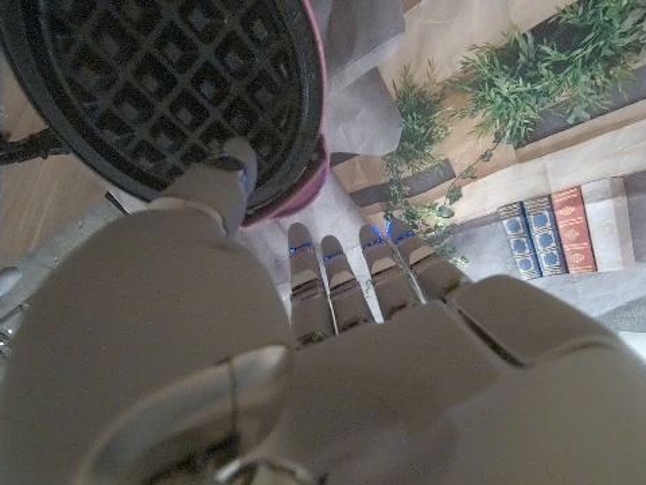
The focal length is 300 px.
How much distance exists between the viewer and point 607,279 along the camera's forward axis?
1.323 feet

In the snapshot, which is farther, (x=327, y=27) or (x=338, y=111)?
(x=338, y=111)

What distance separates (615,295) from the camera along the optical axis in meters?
0.413

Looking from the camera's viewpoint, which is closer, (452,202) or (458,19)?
(458,19)

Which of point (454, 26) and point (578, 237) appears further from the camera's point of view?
point (578, 237)

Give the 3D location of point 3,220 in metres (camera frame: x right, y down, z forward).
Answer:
(-0.438, -0.027, 0.461)

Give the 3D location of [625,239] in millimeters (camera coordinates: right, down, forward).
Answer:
(394, -4, 358)

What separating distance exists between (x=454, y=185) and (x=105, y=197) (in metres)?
0.826

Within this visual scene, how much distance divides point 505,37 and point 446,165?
0.139 m

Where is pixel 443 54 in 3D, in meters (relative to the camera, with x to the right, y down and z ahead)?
(0.131, -0.186, 0.319)

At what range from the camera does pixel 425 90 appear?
0.347m

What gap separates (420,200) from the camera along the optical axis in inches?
17.11

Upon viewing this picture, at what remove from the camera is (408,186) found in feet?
1.420

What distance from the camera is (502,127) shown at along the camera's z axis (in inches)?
13.50

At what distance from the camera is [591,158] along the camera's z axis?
1.066 feet

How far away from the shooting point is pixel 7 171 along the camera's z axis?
1.179ft

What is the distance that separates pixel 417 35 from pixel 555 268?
0.364 meters

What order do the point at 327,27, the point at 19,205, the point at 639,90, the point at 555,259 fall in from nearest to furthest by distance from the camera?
the point at 639,90 < the point at 327,27 < the point at 555,259 < the point at 19,205

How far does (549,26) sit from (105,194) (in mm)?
913

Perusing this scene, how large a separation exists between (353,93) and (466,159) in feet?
0.555

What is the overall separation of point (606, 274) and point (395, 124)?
1.195 feet

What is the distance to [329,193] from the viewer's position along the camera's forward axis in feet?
1.778

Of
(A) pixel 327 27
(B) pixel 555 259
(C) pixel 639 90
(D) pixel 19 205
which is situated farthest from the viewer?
(D) pixel 19 205
